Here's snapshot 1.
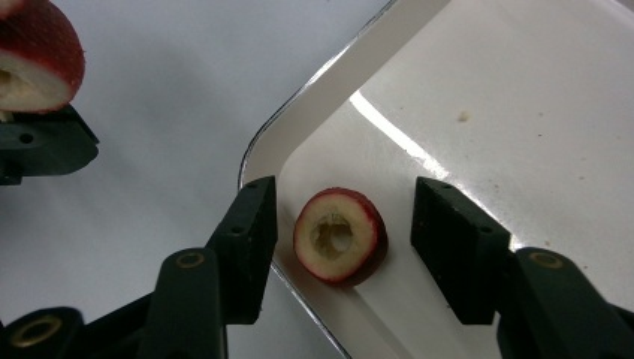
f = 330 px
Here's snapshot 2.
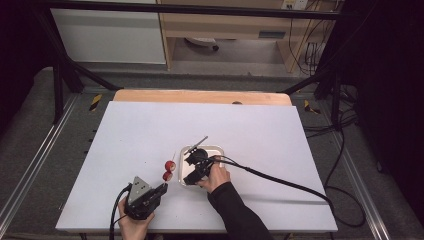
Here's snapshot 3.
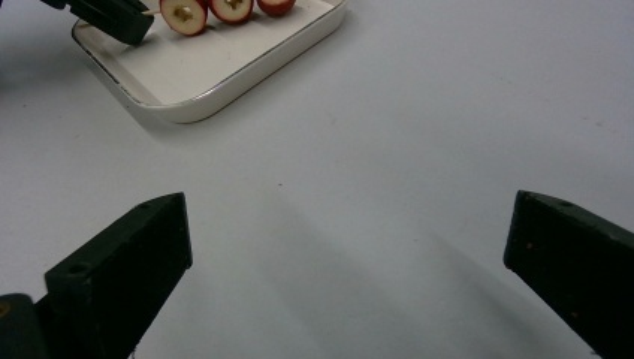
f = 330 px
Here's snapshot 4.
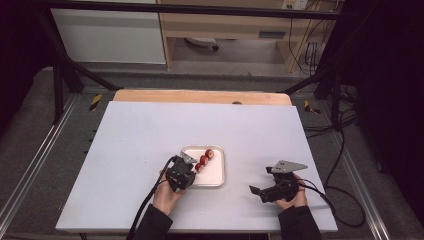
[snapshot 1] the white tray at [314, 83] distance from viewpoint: 11.0 centimetres
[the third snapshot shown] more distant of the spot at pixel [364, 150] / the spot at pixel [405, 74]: the spot at pixel [405, 74]
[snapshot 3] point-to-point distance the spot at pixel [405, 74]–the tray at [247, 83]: 8.6 centimetres
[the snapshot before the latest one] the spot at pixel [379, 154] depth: 14.8 centimetres
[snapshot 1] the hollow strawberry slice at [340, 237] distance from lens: 10.3 centimetres
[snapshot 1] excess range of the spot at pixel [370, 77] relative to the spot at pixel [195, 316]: 7.3 centimetres
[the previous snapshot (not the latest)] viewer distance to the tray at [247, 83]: 17.5 centimetres
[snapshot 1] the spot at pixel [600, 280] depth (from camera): 9.9 centimetres
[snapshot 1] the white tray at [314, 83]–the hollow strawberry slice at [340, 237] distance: 5.2 centimetres
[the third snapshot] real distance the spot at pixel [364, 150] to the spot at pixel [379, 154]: 0.7 centimetres
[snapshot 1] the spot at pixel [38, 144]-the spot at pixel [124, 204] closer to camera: the spot at pixel [38, 144]
